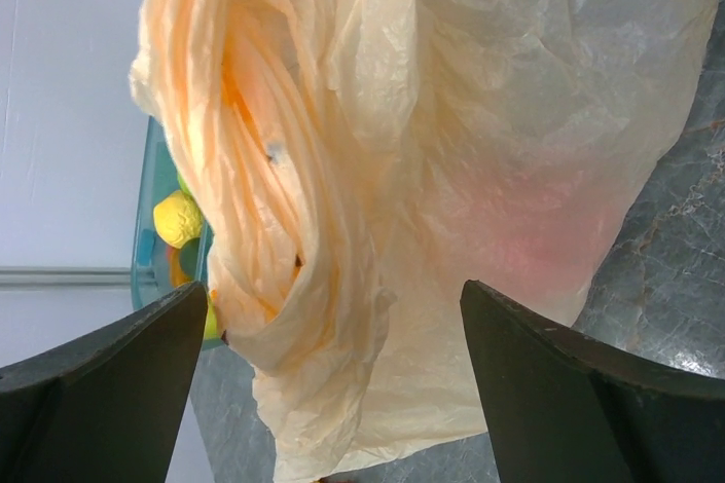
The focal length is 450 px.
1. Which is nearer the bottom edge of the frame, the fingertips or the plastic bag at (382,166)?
The fingertips
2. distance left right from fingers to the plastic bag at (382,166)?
Right: 0.017 meters
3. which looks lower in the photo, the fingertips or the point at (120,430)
The point at (120,430)
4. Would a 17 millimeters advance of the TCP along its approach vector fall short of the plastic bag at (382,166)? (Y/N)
Y
